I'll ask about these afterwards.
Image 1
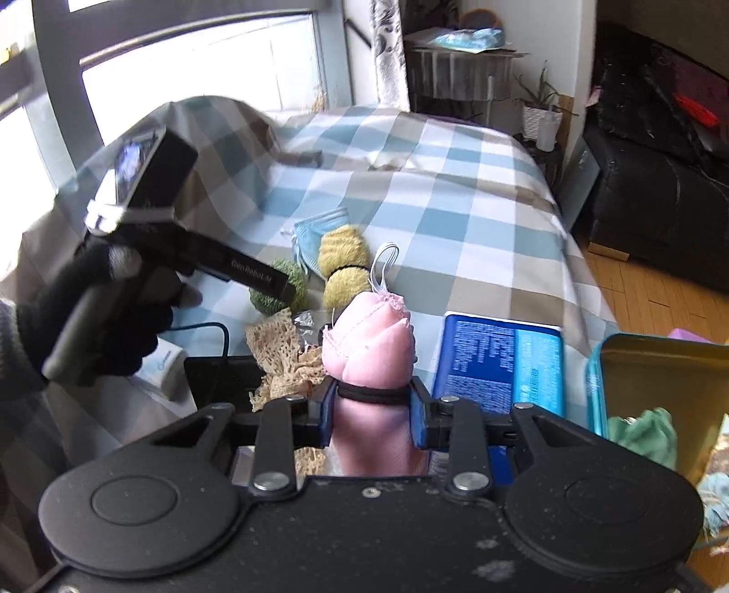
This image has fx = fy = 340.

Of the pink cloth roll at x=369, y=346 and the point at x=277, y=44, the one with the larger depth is the point at x=277, y=44.
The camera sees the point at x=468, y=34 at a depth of 66.2 centimeters.
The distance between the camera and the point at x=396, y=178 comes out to 48.4 centimeters.
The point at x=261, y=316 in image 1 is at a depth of 34.5 centimeters.
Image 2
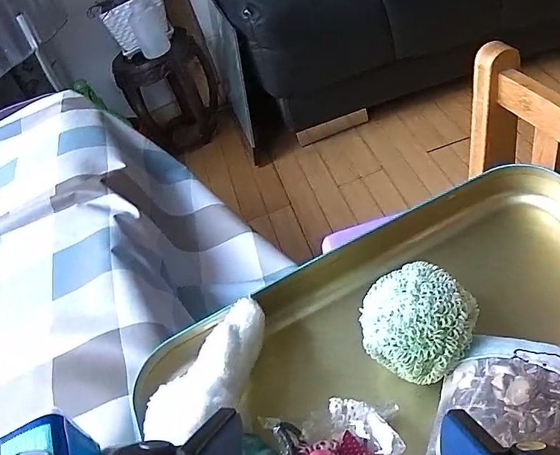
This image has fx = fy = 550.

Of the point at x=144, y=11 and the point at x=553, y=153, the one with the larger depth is the point at x=144, y=11.
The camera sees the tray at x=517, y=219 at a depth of 34.0 centimeters.
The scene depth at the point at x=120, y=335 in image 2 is 38.5 centimeters.
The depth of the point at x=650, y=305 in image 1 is 77.3 centimeters.
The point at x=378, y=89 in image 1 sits 91.4 centimeters from the camera.
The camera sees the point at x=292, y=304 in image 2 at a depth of 33.9 centimeters.
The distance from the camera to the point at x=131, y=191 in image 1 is 14.9 centimeters.
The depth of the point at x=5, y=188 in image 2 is 60.1 centimeters.
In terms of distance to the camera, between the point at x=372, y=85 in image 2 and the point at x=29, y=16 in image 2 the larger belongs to the point at x=372, y=85 in image 2.
